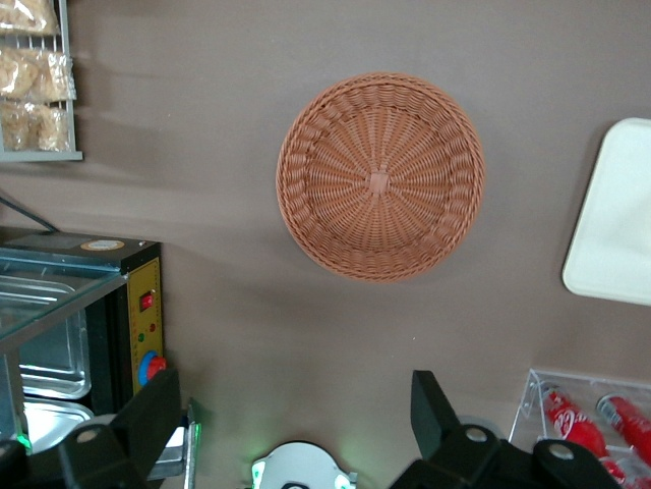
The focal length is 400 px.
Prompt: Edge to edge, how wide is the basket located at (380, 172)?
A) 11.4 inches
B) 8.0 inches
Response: A

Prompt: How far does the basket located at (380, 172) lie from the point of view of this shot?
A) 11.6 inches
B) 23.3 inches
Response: B

